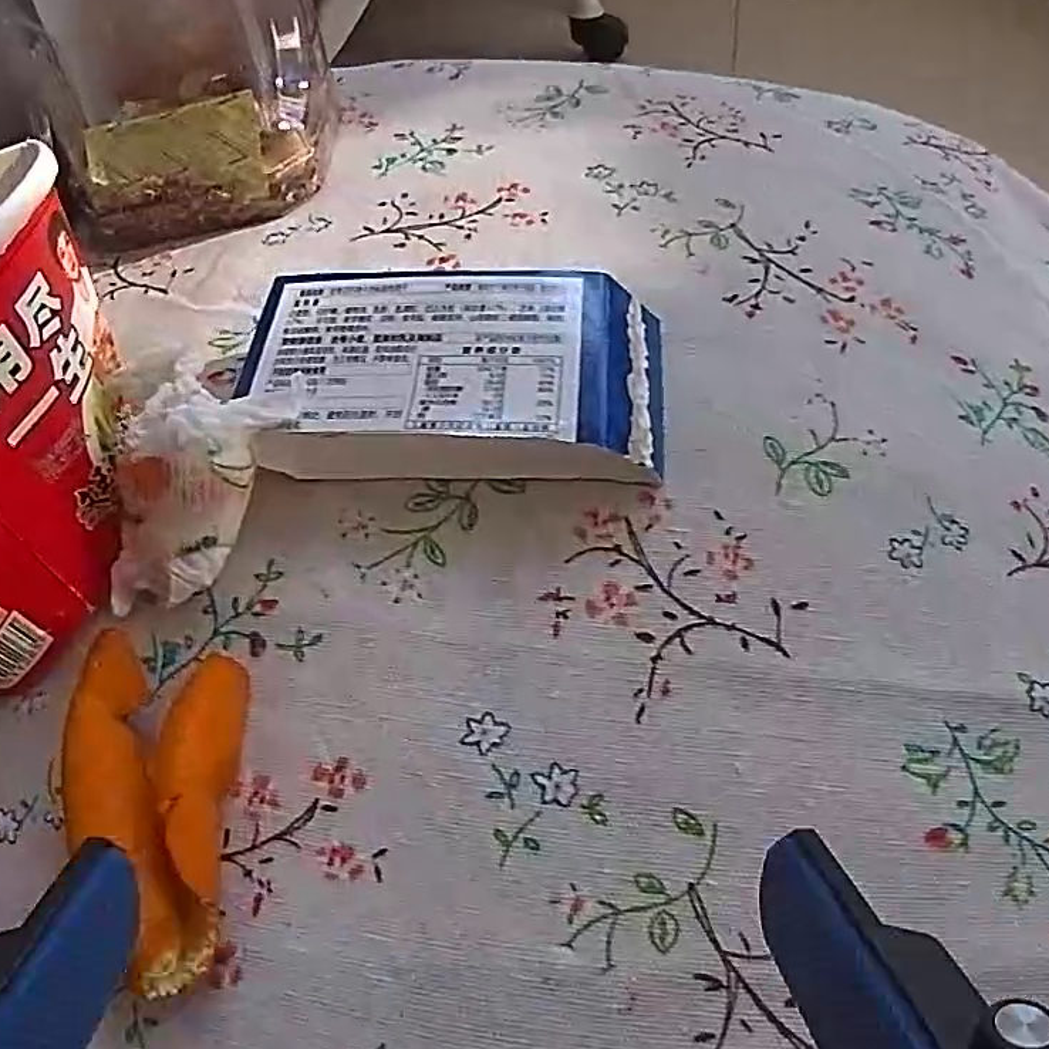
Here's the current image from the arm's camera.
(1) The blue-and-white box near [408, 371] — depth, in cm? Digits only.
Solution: 19.9
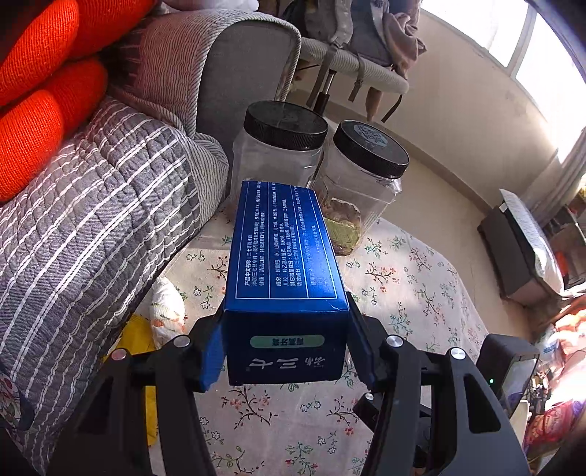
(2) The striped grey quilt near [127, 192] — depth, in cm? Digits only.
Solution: 15.7
